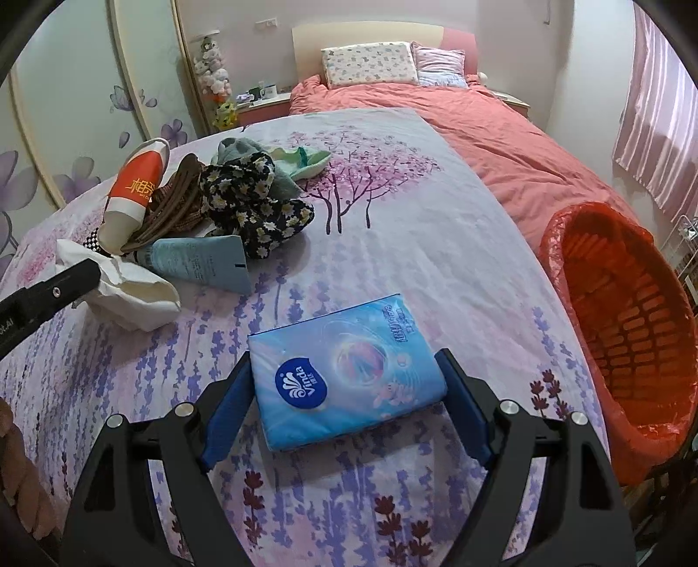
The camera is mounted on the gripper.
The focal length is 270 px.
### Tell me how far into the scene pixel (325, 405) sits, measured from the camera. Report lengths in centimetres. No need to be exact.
About 9cm

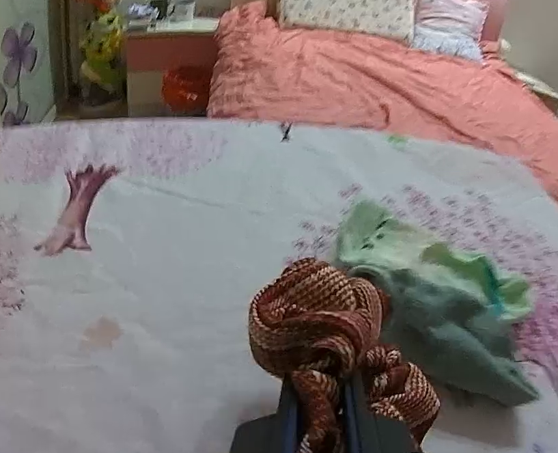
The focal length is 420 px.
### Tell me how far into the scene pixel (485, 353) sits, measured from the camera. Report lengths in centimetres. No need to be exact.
About 17cm

